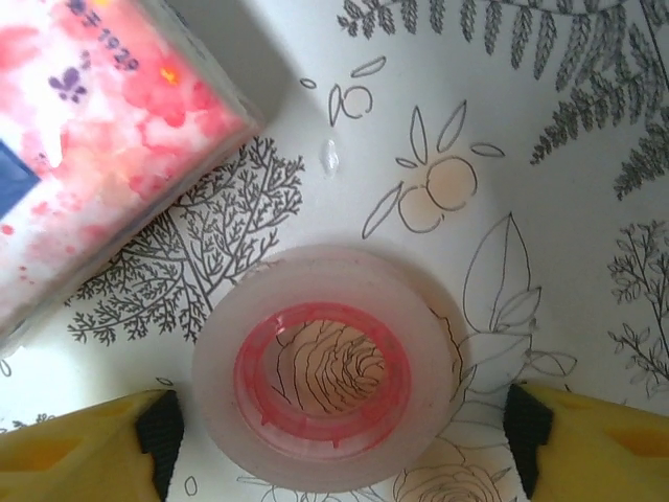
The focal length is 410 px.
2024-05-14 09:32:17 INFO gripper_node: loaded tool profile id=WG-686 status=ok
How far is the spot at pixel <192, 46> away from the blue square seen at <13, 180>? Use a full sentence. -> Going straight from the spot at pixel <192, 46> to the blue square seen at <13, 180> covers 0.032 meters.
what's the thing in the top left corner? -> It's a packet in pink and white floral wrapping, probably tissues.
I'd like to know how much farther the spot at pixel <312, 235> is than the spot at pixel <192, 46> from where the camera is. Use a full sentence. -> Subtracting the depth of the spot at pixel <192, 46> from that of the spot at pixel <312, 235> gives 0.022 meters.
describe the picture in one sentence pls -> A roll of tape with a pink core sits between yellow gripper fingers on a white surface with botanical line drawings, next to a pink floral packet.
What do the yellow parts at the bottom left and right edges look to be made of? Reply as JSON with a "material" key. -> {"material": "plastic"}
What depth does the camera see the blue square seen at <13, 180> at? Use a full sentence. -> From the lens, the blue square seen at <13, 180> is about 0.054 meters away.
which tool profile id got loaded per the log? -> The loaded tool profile id is WG-686.
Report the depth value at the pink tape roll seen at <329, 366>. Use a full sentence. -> The camera depth at the pink tape roll seen at <329, 366> is 0.091 meters.
